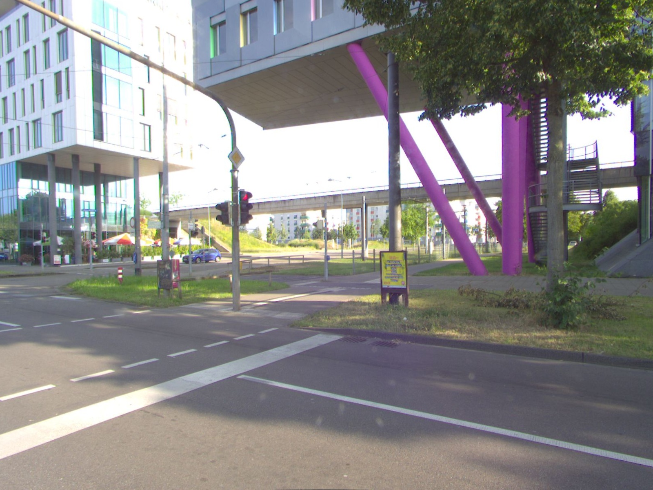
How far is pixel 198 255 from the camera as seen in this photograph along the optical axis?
40614 mm

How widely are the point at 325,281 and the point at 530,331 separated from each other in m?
11.5

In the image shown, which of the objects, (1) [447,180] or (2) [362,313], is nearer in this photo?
(2) [362,313]

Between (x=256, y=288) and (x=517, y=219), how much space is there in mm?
11577

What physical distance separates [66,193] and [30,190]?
11.9 ft

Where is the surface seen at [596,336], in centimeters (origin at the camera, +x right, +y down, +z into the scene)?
(449, 147, 670)

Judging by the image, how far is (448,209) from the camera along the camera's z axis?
62.9 feet

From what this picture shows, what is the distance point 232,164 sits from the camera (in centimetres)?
1023

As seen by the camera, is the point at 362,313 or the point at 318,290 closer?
the point at 362,313

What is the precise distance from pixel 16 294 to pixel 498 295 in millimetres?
15637

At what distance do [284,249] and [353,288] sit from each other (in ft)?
182

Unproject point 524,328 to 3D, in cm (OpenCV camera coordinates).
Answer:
(363, 147, 735)

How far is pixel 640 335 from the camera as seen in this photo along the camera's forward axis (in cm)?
678

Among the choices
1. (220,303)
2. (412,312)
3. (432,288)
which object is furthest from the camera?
(432,288)

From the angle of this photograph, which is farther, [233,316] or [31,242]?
[31,242]

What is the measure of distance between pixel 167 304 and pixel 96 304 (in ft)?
6.91

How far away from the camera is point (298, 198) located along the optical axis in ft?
163

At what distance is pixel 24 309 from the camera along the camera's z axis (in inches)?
400

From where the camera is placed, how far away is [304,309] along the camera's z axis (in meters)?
10.0

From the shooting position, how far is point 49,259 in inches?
1561

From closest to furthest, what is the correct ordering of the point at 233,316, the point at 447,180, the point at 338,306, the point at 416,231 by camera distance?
the point at 233,316 → the point at 338,306 → the point at 447,180 → the point at 416,231

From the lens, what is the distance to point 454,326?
7514 mm

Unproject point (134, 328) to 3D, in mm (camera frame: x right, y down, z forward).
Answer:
(-3823, 1607, 7901)
